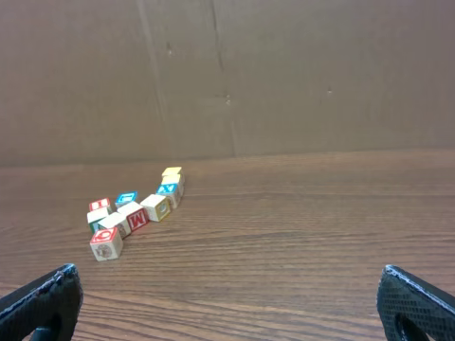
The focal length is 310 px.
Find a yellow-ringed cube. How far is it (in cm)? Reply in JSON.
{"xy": [115, 221], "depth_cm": 43.5}
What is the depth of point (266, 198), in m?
0.48
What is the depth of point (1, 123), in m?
0.79
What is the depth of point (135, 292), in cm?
34.6
